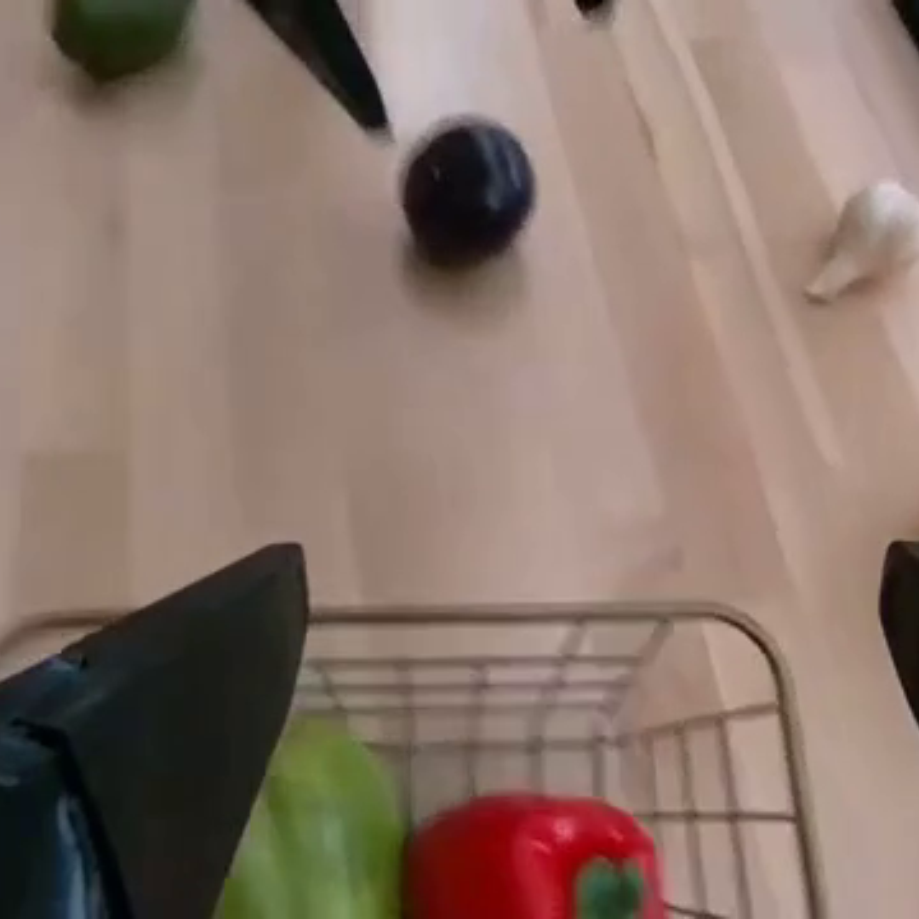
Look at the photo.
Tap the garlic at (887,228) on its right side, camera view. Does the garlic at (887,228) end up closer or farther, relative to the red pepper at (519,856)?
Closer
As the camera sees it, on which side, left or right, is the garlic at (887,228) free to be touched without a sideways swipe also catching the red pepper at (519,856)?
Right
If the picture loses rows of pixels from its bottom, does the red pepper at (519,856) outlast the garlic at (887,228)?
No
